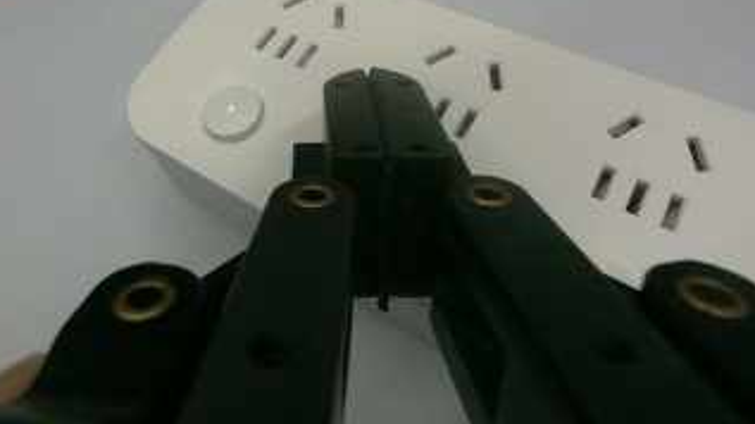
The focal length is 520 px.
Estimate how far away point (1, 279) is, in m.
0.15
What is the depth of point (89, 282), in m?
0.14
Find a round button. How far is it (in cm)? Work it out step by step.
Position in the image: (234, 108)
Edges: (203, 114), (263, 114)
Size in pixels = 263 - 203 = 60 px
True size: about 1.5 cm
Depth = focal length * true size / size in pixels = 520 * 1.5 / 60 = 13.0 cm
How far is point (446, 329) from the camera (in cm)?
8.0
